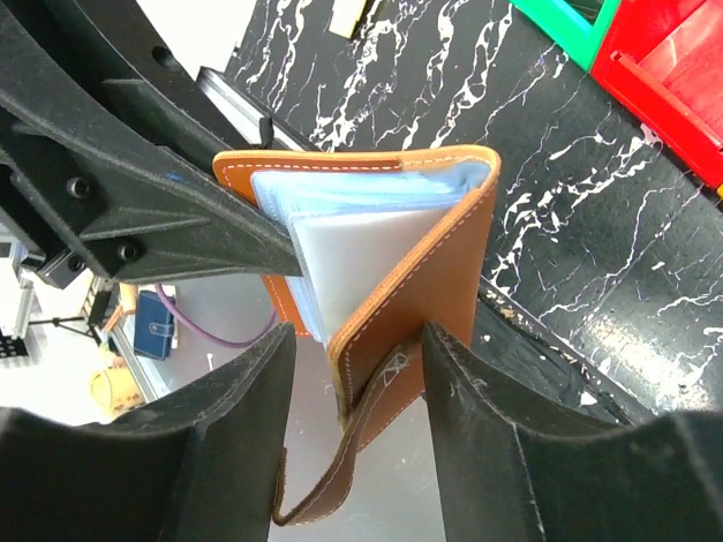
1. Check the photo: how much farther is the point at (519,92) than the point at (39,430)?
about 36.1cm
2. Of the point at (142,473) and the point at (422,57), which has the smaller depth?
the point at (142,473)
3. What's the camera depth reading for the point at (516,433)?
about 6.2cm
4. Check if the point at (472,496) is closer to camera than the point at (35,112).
yes
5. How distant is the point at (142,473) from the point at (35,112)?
about 11.5cm
